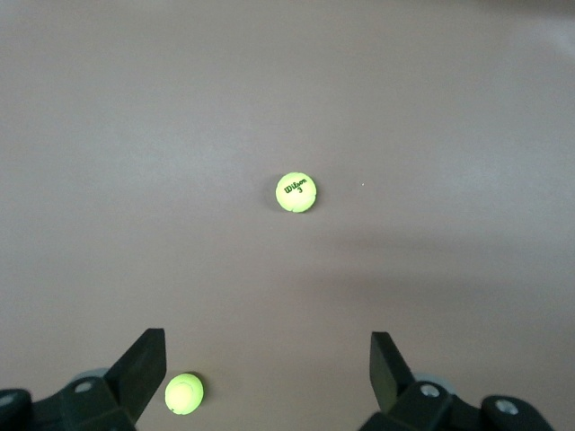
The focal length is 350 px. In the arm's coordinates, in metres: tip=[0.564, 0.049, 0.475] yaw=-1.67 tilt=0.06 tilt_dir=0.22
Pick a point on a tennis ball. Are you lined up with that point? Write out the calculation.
Tennis ball: at (296, 190)
Going straight down, the gripper lands at: (290, 244)
Offset right in the image ≈ 0.015 m
Offset up in the image ≈ 0.096 m
Image right, in the arm's axes = (cos(yaw), sin(yaw)) = (cos(-1.67), sin(-1.67)) = (-0.099, -0.995)
Image up, in the arm's axes = (-sin(yaw), cos(yaw)) = (0.995, -0.099)
Move = offset right × image right + offset up × image up = 0.015 × (-0.099, -0.995) + 0.096 × (0.995, -0.099) = (0.094, -0.024) m
Target = tip + move = (0.564, 0.049) + (0.094, -0.024) = (0.658, 0.025) m
Length of the move = √(0.094² + (-0.024)²) = 0.097 m
Lined up (within 0.02 m)? 0.097 ≥ 0.02, so no
